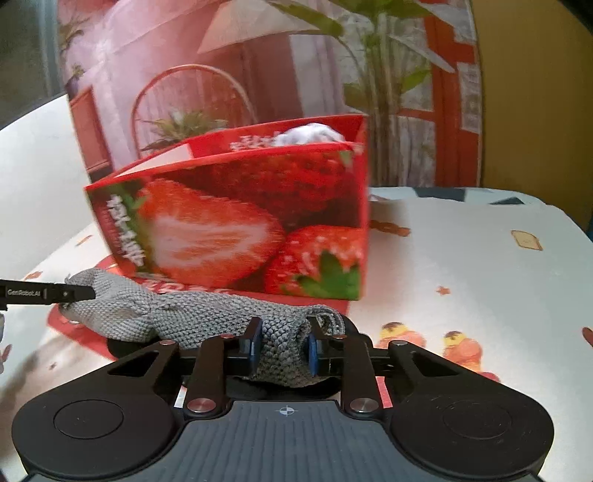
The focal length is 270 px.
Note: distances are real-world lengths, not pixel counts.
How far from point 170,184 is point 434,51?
0.537 m

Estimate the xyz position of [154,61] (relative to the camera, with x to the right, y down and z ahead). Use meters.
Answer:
(-0.341, -0.517, 0.530)

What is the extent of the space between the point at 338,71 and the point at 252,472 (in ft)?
1.980

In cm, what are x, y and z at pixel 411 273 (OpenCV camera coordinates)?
(11.9, 1.4, 23.9)

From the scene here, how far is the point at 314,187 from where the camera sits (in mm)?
178

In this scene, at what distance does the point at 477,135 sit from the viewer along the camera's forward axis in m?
0.424

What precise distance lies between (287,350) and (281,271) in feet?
0.358

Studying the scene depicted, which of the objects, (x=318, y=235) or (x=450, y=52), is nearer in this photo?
(x=318, y=235)

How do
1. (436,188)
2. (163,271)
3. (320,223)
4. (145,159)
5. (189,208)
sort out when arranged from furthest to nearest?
(436,188) > (145,159) > (163,271) > (189,208) > (320,223)

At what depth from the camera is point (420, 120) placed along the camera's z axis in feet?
1.505

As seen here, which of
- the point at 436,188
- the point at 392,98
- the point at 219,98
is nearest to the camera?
the point at 436,188

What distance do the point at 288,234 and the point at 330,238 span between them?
0.031 m

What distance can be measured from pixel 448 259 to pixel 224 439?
0.886 ft

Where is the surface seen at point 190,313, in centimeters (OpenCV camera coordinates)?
(-5.7, 3.4, 16.2)

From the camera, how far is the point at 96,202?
260mm

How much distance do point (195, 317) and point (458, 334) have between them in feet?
0.606

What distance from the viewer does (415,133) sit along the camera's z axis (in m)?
0.478

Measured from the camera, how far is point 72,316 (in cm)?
21.5

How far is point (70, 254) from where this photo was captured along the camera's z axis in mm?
434

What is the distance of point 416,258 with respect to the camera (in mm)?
257

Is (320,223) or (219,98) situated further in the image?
(219,98)

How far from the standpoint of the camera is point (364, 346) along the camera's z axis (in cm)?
8.6
